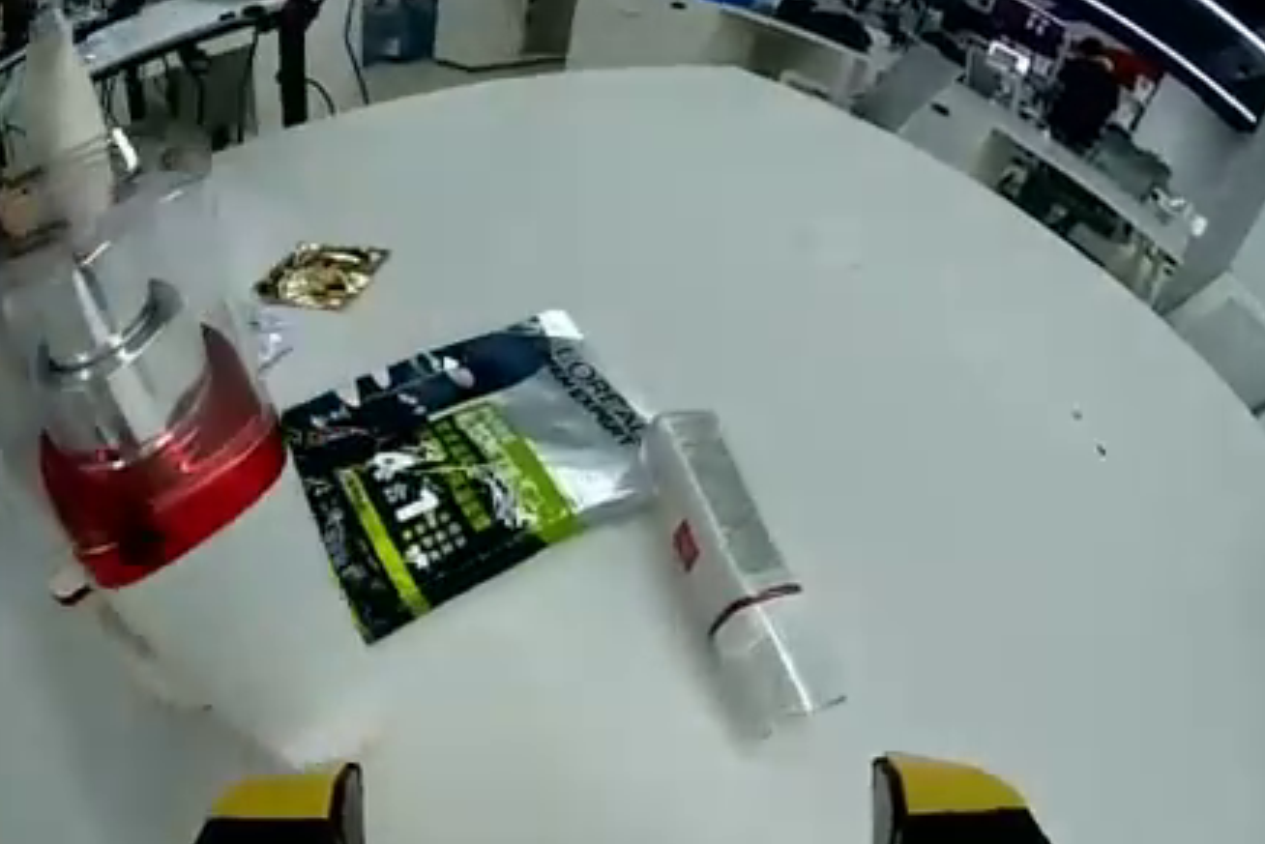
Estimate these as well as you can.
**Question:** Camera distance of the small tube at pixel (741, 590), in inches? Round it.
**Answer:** 7

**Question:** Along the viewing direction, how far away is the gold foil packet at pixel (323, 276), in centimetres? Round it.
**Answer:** 30

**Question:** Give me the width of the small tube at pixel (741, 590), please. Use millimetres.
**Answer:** 33

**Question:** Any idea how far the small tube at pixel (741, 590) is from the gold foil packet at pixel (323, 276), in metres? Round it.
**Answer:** 0.28

